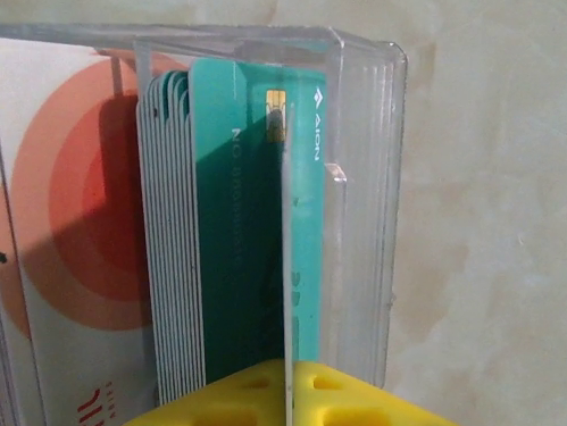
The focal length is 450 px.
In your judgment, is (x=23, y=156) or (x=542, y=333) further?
(x=542, y=333)

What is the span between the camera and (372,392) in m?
0.076

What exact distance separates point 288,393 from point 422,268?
7.7 cm

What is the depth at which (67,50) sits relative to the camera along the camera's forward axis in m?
0.072

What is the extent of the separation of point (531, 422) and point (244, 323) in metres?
0.110

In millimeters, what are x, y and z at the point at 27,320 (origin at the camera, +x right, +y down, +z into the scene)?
(-42, 18, 73)

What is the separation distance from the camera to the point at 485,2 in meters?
0.113

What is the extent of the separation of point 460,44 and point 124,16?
92mm

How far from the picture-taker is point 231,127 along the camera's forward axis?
0.080 m

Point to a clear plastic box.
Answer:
(369, 173)

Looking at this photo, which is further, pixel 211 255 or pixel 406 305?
pixel 406 305

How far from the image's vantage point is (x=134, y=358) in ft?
0.292

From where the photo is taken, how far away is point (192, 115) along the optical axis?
7.2 cm

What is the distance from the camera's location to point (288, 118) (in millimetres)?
91

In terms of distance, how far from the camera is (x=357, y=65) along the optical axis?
117 mm

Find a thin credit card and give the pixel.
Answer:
(286, 265)

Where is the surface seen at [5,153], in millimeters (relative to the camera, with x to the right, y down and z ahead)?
(-41, -9, 66)
